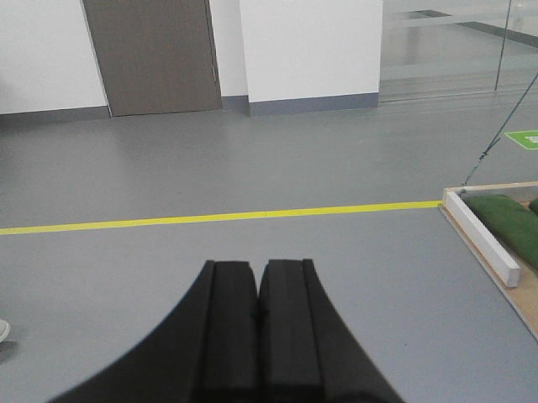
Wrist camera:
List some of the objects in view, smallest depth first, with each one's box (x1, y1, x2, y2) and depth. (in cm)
- wooden tray: [440, 182, 538, 340]; 129.0 cm
- dark green cushion: [465, 195, 538, 269]; 145.8 cm
- green floor sign: [505, 130, 538, 149]; 225.5 cm
- brown door: [83, 0, 221, 116]; 308.8 cm

